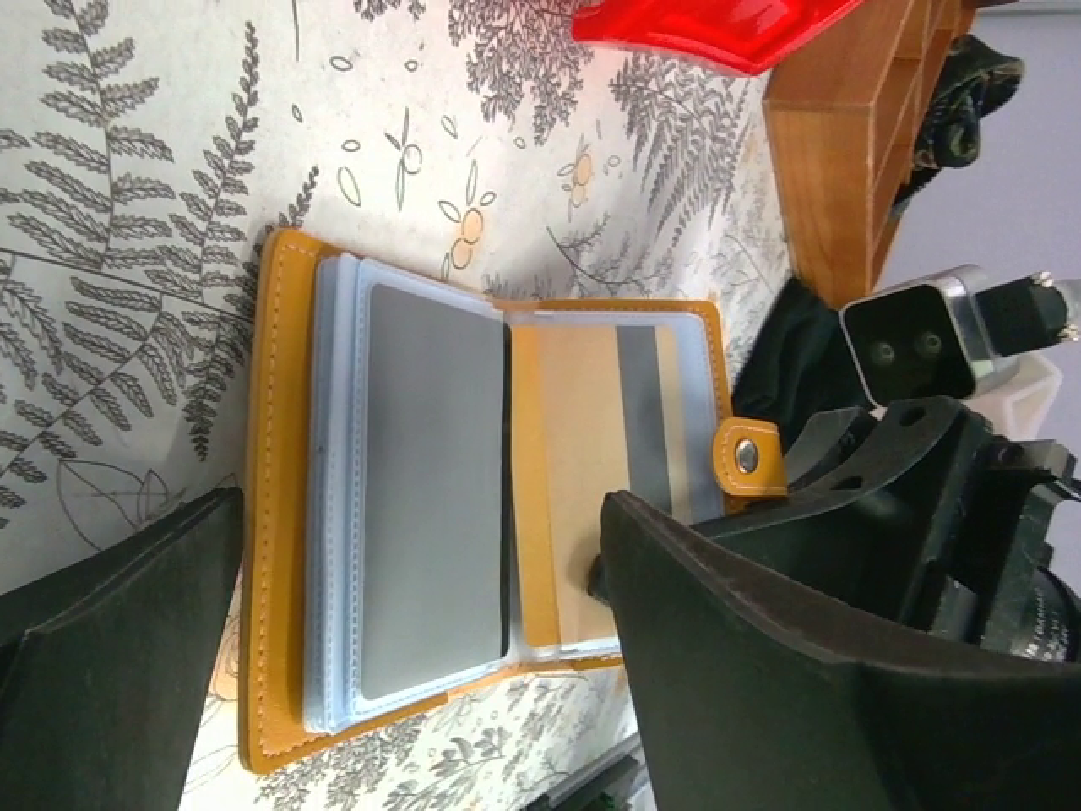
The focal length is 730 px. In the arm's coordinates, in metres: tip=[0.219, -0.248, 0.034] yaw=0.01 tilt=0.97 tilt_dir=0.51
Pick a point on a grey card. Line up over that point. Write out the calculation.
Grey card: at (431, 634)
Where the gripper would land: (399, 494)
Offset right in the image ≈ -0.003 m
Offset up in the image ≈ -0.031 m
Image right, in the arm's axes = (cos(yaw), sin(yaw)) = (cos(0.01), sin(0.01)) = (1.000, 0.010)
Image up, in the arm's axes = (-sin(yaw), cos(yaw)) = (-0.010, 1.000)
Move = offset right × image right + offset up × image up = -0.003 × (1.000, 0.010) + (-0.031) × (-0.010, 1.000) = (-0.003, -0.031) m
Target = tip + move = (0.219, -0.248) + (-0.003, -0.031) = (0.216, -0.279) m
Distance to move = √((-0.003)² + (-0.031)²) = 0.031 m
Lined up before moving (within 0.02 m)? 0.031 ≥ 0.02, so no
